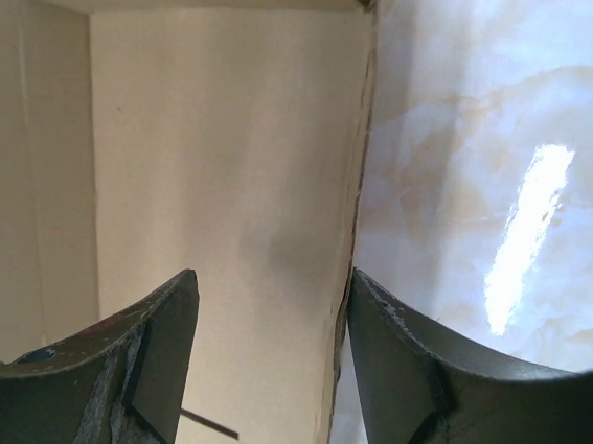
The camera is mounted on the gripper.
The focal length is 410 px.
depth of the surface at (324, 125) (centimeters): 15.9
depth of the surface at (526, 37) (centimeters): 13.5
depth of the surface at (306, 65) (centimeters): 15.6
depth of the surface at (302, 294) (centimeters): 17.9
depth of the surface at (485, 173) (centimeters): 14.8
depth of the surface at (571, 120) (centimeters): 13.6
